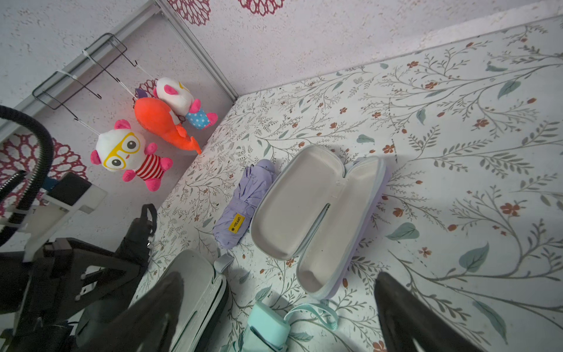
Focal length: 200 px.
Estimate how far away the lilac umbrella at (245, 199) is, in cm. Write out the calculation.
Real size ≈ 17.2 cm
Opposite edges: (220, 245), (267, 160)
Size in pixels = sqrt((267 - 220)^2 + (245 - 160)^2) = 97 px
Depth = focal length * real size / size in pixels = 200 * 17.2 / 97 = 35.5 cm
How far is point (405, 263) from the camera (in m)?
0.218
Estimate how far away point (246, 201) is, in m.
0.363
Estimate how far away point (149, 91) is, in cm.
64.4
